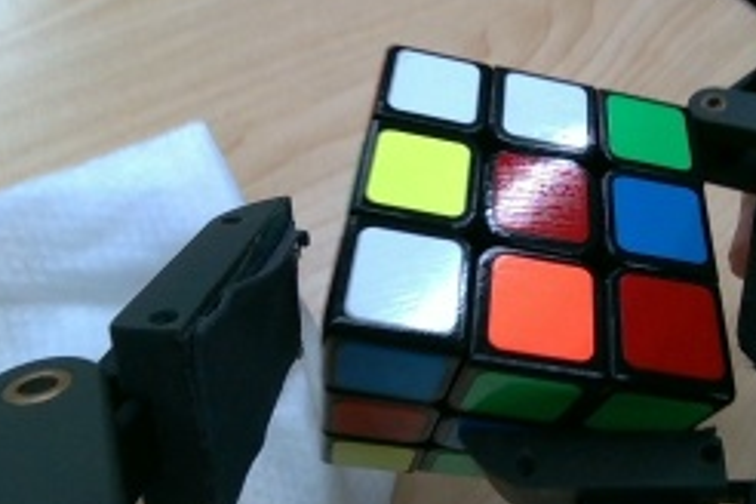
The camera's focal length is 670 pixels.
For the cube, the width is 5.4 cm.
Looking at the cube and the white tissue, the camera sits closer to the cube.
